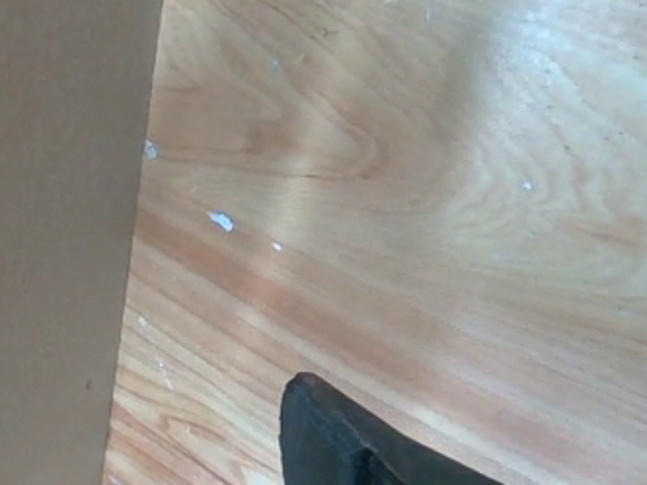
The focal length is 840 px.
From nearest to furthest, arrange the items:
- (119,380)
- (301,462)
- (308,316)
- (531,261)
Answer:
(301,462) < (531,261) < (308,316) < (119,380)

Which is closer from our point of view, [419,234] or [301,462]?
[301,462]

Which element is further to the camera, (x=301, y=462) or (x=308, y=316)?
(x=308, y=316)

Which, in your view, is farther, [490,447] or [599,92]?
[490,447]

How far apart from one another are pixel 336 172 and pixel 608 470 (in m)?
0.080

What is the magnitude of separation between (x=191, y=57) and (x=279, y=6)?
0.083 feet

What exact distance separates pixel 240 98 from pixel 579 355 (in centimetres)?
8.8

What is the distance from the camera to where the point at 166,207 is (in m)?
0.210

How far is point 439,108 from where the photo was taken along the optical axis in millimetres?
175

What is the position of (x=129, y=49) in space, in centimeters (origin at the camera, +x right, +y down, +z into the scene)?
(-4.4, -4.4, 18.6)

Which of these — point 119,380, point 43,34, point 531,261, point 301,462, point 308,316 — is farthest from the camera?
point 119,380

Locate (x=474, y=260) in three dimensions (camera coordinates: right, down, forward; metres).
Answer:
(0.029, 0.004, 0.179)

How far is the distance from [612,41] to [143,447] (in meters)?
0.155

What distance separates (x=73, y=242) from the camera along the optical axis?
0.185 metres

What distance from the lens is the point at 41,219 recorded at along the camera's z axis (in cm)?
16.9

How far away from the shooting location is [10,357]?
173 mm

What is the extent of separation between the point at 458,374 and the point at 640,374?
3.3 centimetres

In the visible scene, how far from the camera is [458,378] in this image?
0.186m

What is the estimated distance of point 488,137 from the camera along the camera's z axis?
17.2 centimetres

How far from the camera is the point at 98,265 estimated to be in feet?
0.661

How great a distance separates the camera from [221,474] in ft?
0.731

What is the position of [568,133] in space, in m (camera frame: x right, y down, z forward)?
(0.042, -0.019, 0.166)
